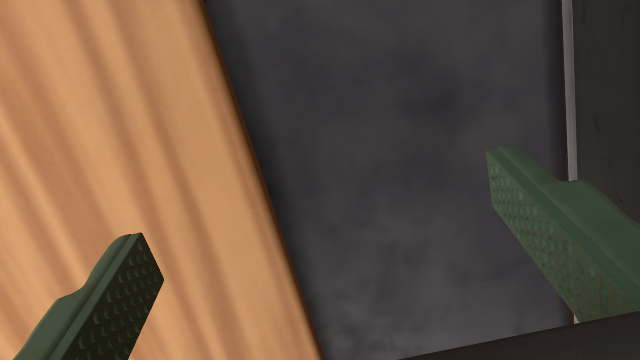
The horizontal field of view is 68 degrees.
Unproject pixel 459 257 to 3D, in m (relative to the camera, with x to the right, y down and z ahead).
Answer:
(0.073, 0.040, 0.247)

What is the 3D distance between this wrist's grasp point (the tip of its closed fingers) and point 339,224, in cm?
8.6

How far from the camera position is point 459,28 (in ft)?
0.653

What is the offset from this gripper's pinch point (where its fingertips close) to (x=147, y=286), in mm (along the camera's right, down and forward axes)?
(-53, 21, -4)

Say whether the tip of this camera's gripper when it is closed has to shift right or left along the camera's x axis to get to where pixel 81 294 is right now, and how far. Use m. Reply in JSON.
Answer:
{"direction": "left", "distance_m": 0.061}

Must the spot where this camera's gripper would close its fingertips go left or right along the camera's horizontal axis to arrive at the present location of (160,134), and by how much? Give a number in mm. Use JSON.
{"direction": "left", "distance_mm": 66}

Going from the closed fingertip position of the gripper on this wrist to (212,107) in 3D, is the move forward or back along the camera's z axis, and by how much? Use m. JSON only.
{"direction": "forward", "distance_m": 0.043}

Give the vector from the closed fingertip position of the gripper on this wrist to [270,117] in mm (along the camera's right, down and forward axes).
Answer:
(-21, -41, 61)

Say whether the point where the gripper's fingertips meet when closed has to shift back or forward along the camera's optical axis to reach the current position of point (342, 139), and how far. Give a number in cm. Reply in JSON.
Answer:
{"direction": "forward", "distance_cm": 6.6}

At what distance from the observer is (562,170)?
229 millimetres

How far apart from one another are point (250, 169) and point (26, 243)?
0.112 m

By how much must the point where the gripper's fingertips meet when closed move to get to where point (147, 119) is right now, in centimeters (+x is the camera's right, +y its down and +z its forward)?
(-7.0, -3.7, 4.4)

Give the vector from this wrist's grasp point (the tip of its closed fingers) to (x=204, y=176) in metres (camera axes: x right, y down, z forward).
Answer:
(-0.049, -0.014, 0.055)

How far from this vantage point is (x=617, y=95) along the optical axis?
323 mm

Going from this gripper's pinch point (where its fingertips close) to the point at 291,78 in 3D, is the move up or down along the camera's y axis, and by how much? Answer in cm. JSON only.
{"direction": "up", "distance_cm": 5.7}

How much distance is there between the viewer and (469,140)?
220mm

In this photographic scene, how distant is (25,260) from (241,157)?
11.7 centimetres

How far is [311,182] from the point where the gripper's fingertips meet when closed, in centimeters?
7.6

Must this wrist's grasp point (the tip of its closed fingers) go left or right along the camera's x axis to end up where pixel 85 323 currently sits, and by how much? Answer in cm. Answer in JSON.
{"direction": "left", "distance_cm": 5.5}

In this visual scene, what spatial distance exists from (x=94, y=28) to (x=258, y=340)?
16.5cm
